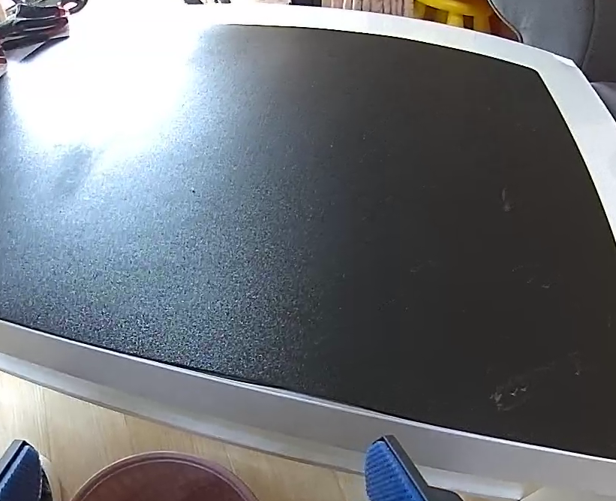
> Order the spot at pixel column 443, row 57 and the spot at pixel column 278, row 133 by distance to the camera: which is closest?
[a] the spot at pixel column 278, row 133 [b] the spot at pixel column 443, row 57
[a] the spot at pixel column 278, row 133
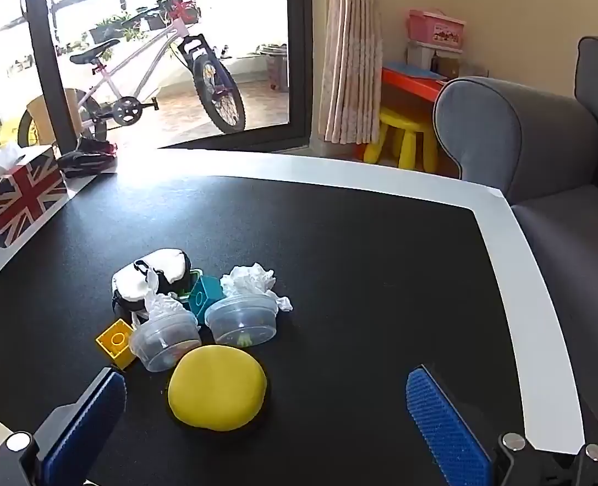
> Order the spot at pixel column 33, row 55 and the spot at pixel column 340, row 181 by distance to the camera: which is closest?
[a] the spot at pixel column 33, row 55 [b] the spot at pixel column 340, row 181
[b] the spot at pixel column 340, row 181
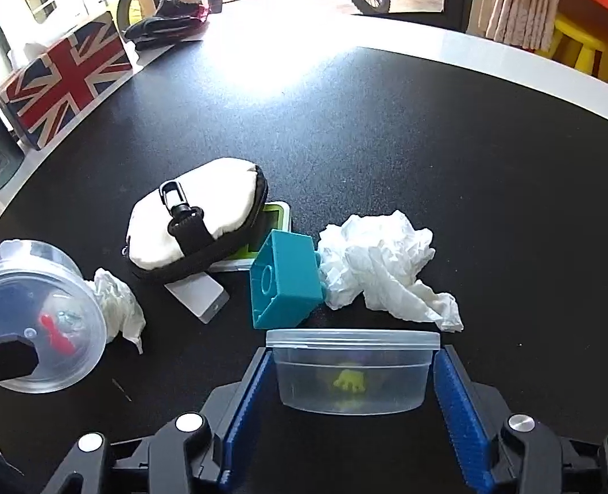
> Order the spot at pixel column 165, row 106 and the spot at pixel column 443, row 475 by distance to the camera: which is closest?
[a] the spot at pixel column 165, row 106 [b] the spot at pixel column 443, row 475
[b] the spot at pixel column 443, row 475
